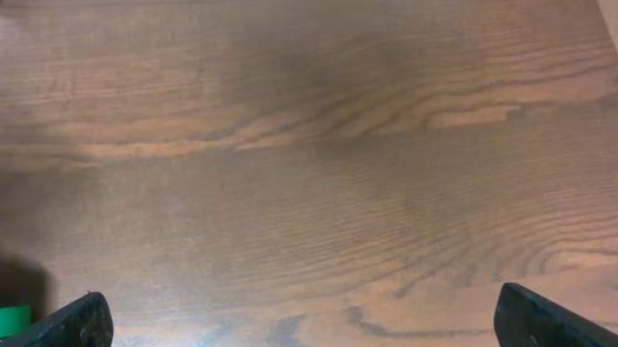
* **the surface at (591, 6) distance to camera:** 515 millimeters
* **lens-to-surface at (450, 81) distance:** 461 millimeters
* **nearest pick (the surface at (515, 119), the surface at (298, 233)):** the surface at (298, 233)
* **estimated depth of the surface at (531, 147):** 451 millimeters
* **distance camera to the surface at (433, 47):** 471 millimeters
